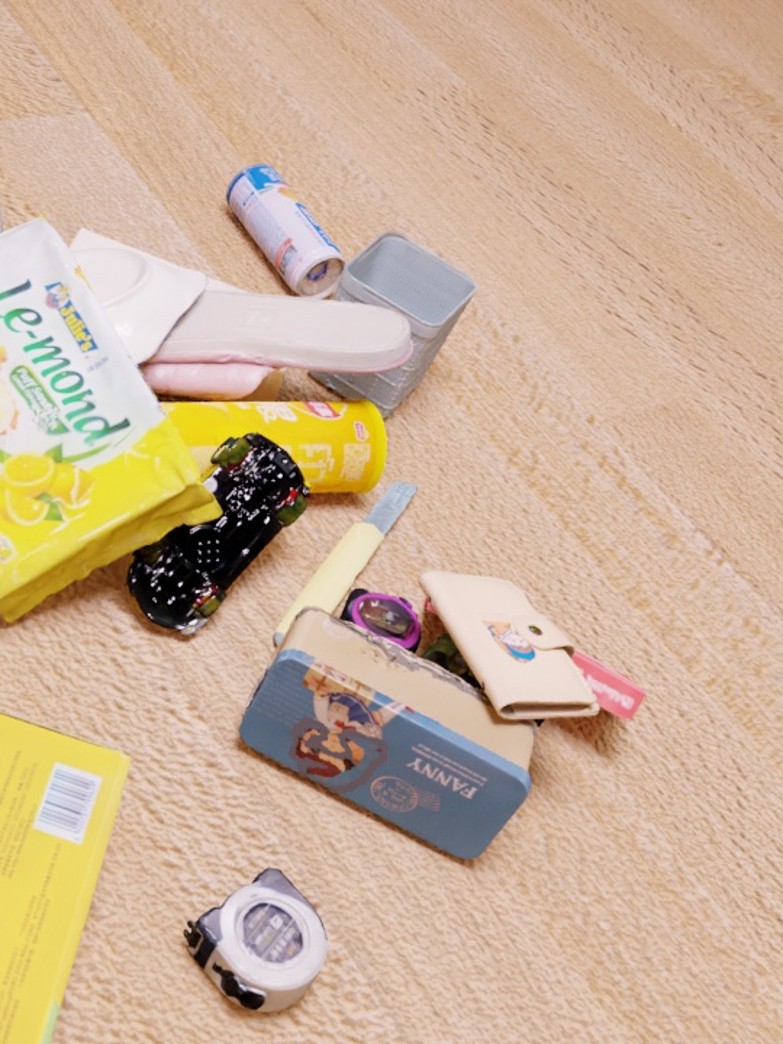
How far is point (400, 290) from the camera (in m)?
1.03
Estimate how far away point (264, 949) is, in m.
0.71
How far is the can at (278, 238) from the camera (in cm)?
118.1
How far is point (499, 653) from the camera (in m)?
0.83
